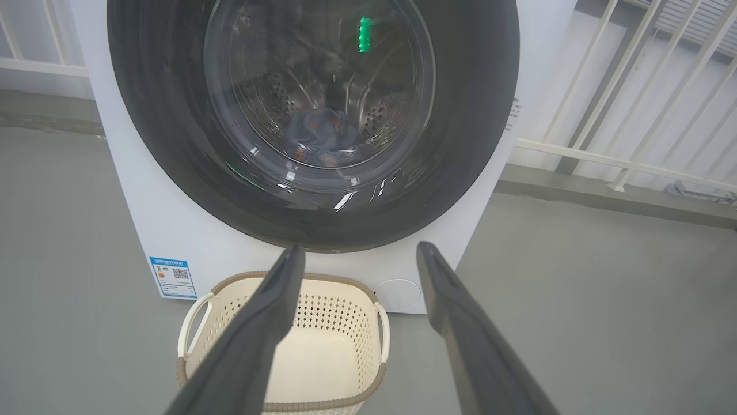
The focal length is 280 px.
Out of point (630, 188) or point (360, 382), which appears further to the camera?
point (630, 188)

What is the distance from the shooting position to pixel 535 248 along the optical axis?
36.55 inches

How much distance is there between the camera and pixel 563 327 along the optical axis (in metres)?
0.667

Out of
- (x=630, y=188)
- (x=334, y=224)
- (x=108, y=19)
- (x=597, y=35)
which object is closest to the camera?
(x=108, y=19)

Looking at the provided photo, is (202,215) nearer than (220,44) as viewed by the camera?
No

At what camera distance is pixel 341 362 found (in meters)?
0.531

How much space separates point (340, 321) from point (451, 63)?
489 mm

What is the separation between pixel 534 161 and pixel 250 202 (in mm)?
1398

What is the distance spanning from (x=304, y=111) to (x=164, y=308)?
487mm

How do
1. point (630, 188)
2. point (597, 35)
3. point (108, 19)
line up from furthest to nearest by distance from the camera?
point (630, 188) > point (597, 35) > point (108, 19)

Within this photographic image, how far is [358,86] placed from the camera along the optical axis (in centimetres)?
38.8

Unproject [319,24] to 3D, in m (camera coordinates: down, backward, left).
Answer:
(-0.211, -0.334, 0.059)

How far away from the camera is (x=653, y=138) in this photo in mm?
1172

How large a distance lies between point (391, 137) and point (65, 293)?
0.703 m

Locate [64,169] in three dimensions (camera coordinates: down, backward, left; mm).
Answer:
(-96, -809, 928)

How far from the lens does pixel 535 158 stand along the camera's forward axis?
1376 millimetres

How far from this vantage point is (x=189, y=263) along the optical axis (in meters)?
0.503

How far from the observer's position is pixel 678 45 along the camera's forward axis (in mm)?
1002

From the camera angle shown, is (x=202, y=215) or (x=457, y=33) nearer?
(x=457, y=33)

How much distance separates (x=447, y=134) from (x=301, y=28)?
225 millimetres

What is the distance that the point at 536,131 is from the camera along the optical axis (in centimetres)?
126.4

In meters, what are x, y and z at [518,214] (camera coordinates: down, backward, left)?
(0.057, -1.110, -0.590)

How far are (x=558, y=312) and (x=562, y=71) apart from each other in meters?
0.970
